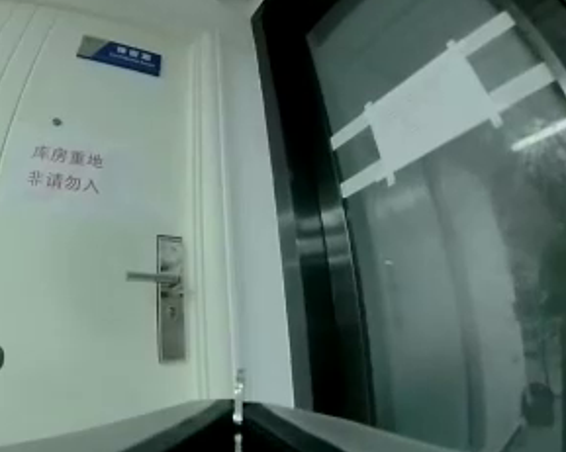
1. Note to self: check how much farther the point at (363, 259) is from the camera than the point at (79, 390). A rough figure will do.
35 centimeters.
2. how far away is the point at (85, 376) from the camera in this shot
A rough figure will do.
51 centimeters.
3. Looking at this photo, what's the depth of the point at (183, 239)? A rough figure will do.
77 centimeters.
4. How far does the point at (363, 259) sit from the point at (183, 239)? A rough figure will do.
51 centimeters.
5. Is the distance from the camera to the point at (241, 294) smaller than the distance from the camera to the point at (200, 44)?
Yep.
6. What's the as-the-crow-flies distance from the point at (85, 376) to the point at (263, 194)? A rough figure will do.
72 centimeters.
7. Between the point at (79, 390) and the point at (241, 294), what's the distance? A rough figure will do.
47 centimeters.
